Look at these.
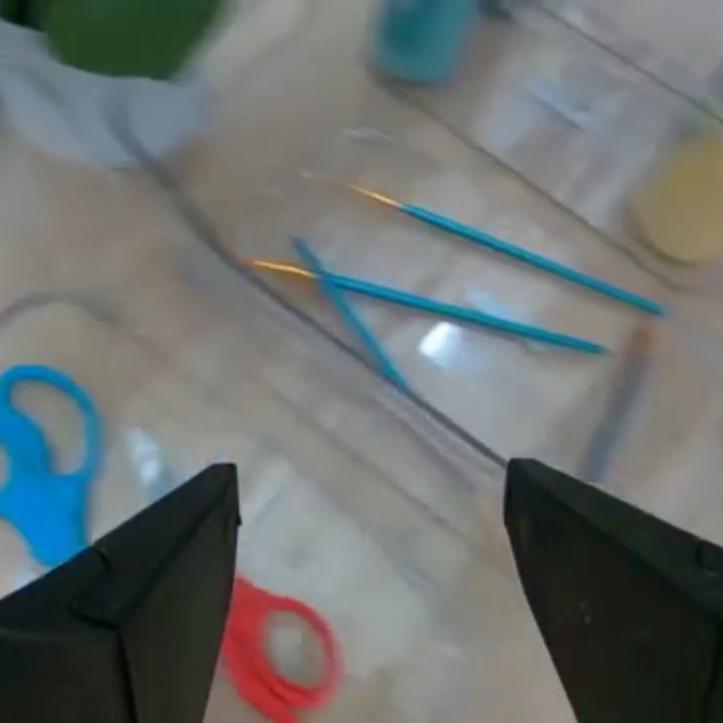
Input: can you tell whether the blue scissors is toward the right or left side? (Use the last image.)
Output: Left.
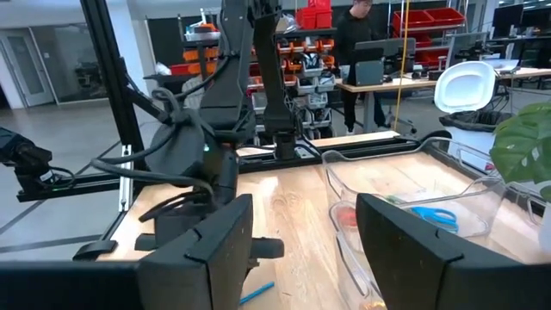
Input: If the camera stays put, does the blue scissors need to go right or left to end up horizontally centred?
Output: Left.
